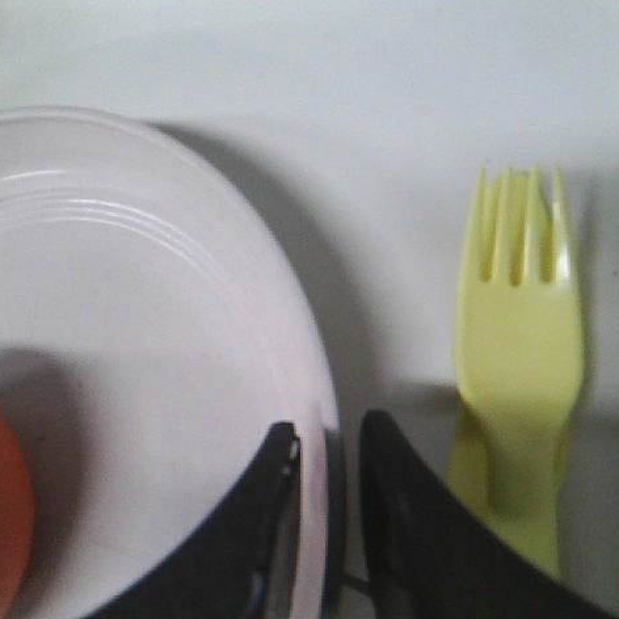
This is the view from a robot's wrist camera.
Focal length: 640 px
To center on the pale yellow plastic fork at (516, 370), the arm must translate right.
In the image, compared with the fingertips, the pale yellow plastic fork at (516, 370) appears higher.
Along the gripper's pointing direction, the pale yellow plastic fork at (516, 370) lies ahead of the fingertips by 0.015m.
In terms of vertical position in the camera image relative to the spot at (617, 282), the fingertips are further down.
